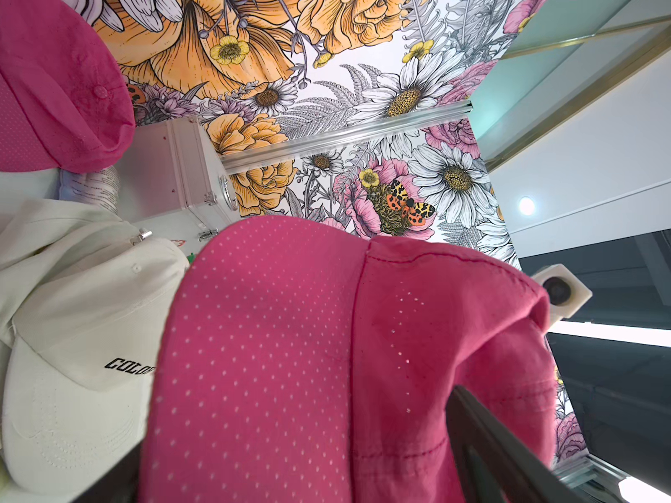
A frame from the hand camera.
measured depth of the cream cap lettered COLORADO at <69, 392> ... 0.262 metres
nearest to cam (the spot at pixel <31, 226>|the spot at pixel <103, 20>) ... the spot at pixel <31, 226>
distance camera to the small bottle at <91, 187> ... 0.372 metres
real distance the small bottle at <91, 187> to the cream cap lettered COLORADO at <69, 392> ... 0.244 metres
farthest of the spot at pixel <104, 47> and the spot at pixel <465, 464> ... the spot at pixel <104, 47>
depth gap the spot at pixel <633, 216> vs the spot at pixel <56, 273> ... 1.261 metres
